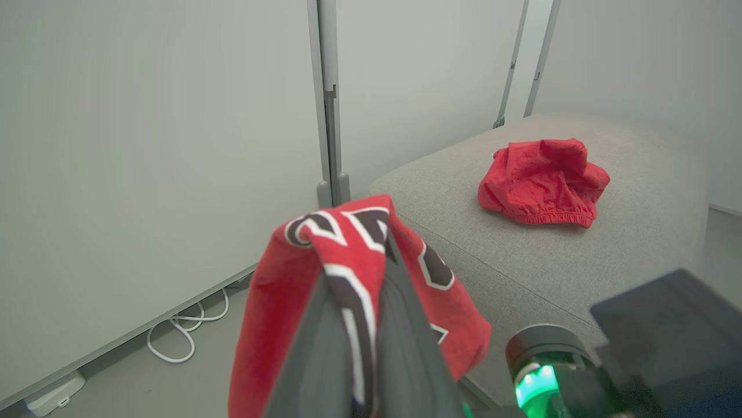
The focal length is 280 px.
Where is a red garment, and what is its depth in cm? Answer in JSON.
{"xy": [542, 186], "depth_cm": 42.8}
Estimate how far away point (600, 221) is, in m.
0.440
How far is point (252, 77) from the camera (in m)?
0.584
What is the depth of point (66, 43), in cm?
37.8
